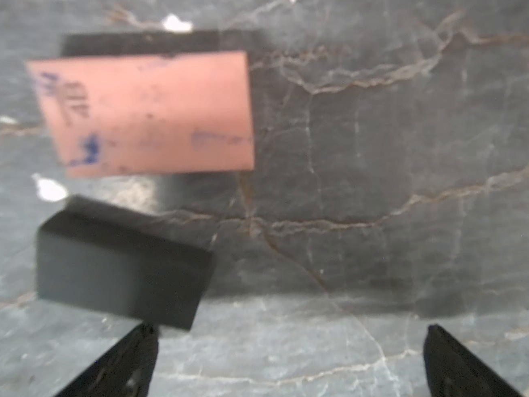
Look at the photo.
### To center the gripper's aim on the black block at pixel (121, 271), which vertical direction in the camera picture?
Nudge it up.

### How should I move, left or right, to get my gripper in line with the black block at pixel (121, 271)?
Left for the black block at pixel (121, 271).

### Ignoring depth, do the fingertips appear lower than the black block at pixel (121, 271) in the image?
Yes.

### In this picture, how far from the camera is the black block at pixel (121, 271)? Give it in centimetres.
It's about 7.7 cm away.

